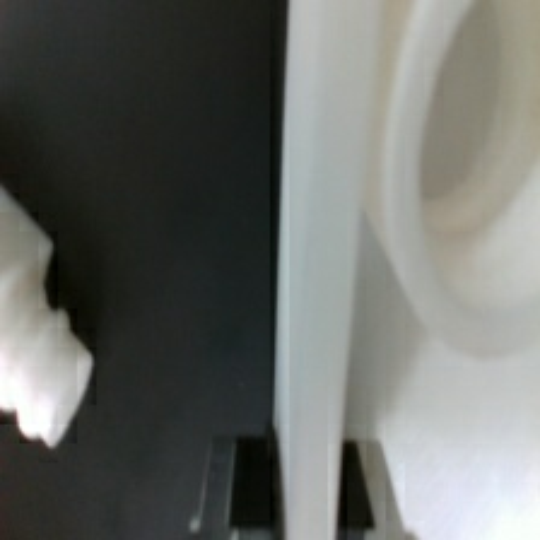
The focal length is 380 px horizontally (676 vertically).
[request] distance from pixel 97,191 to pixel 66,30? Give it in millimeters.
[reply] 31
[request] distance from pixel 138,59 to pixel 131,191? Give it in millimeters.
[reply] 25
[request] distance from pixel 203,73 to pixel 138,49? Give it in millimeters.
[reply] 22
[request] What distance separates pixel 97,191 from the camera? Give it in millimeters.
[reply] 132
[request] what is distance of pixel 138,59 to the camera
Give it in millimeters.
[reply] 123
